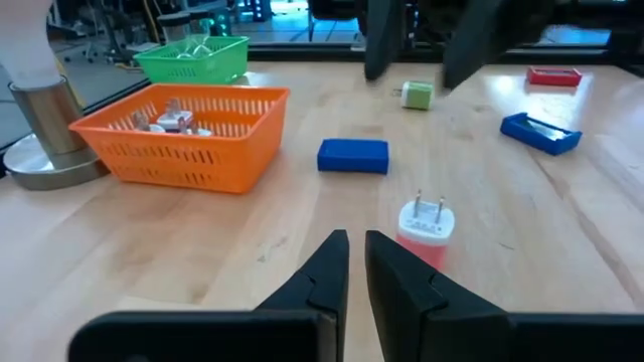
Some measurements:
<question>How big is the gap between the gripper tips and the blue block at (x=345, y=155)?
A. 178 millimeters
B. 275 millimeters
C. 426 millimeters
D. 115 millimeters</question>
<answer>A</answer>
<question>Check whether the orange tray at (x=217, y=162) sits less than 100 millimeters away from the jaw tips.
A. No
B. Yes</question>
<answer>A</answer>
